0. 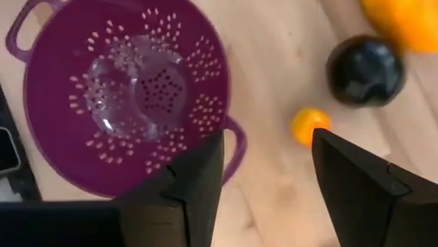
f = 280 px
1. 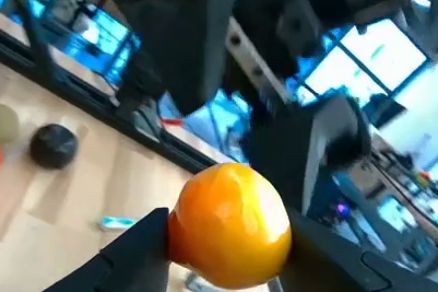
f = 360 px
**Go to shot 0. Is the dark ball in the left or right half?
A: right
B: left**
A

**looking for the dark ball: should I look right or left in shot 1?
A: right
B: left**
B

